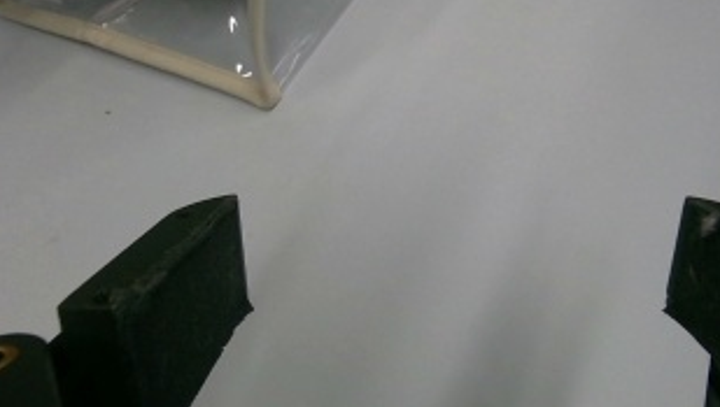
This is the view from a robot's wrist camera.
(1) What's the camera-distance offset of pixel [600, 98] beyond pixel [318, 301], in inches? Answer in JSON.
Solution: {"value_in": 1.5}
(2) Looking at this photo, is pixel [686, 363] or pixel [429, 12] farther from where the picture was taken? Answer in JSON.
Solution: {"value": "pixel [429, 12]"}
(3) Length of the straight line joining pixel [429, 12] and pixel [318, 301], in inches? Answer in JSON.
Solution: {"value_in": 6.8}
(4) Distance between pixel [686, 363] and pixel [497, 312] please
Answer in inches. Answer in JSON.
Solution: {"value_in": 2.8}
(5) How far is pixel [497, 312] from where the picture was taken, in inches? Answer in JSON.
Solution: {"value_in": 7.6}
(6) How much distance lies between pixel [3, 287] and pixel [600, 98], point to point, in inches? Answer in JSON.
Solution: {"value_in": 10.8}
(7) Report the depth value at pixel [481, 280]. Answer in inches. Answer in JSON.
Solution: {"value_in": 7.9}
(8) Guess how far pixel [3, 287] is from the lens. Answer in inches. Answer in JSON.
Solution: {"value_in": 8.5}
